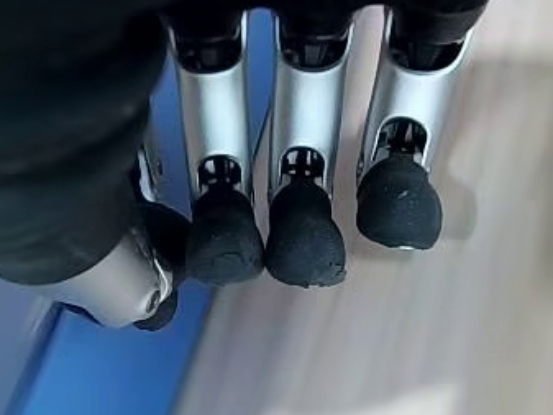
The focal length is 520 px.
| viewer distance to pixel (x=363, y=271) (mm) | 175 |
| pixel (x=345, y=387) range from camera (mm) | 162 |
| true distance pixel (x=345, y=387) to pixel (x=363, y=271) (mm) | 38 |
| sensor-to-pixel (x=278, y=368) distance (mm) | 173 |
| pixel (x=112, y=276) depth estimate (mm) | 85 |
